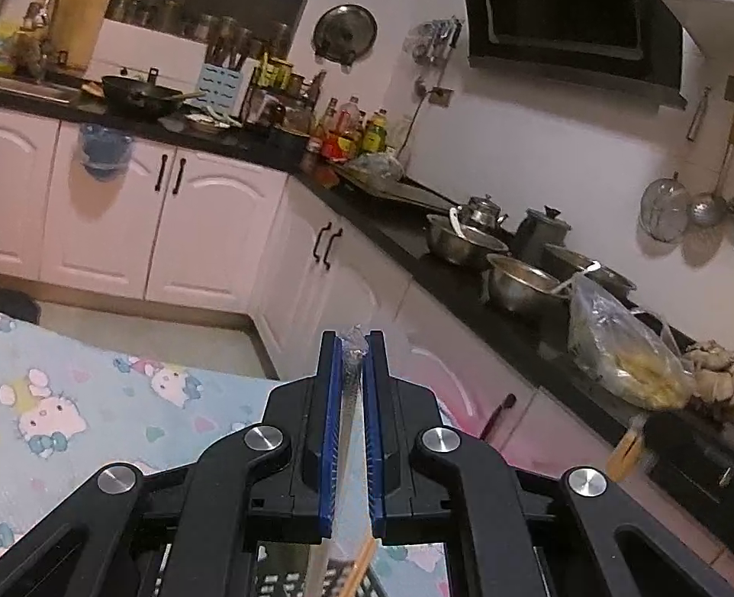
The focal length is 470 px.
Is pixel (712, 49) more remote from the camera than pixel (85, 198)? (Y/N) Answer: N.
Is pixel (391, 325) more remote from the camera than pixel (436, 186)? (Y/N) Answer: N.
Is pixel (493, 525) more remote from the camera than pixel (236, 215)? (Y/N) Answer: N.
Let me know the depth of pixel (117, 498). I need it in centimetres. Just the number. Answer: 6.4
what's the real distance pixel (236, 215) to pixel (85, 198)
I need it in centimetres. Just the number. Answer: 54.1
Compute the norm of the vector from pixel (712, 49) to pixel (117, 498). I need it in centimetres. Just the number. Answer: 134.2
